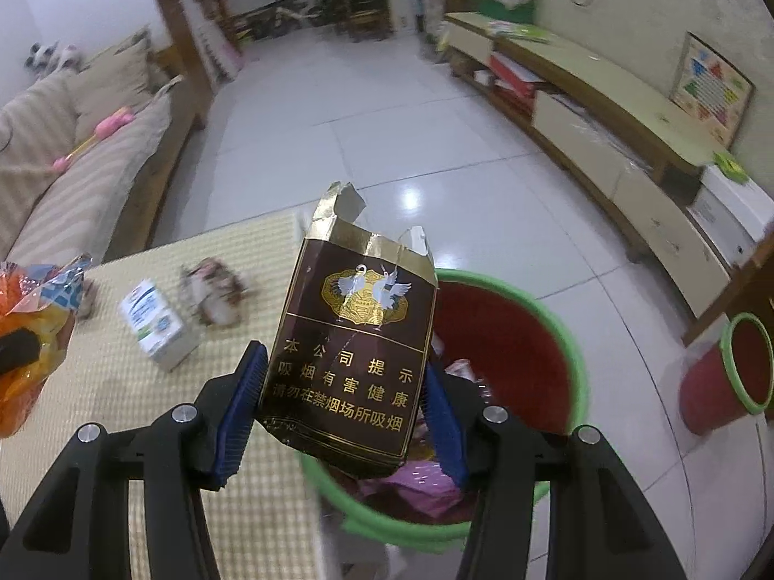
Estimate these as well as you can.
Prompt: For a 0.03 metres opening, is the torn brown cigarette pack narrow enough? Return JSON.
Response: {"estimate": false}

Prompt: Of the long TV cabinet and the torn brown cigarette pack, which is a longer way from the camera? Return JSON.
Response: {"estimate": "long TV cabinet"}

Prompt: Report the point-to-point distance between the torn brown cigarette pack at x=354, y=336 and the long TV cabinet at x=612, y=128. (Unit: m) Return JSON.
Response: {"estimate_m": 1.112}

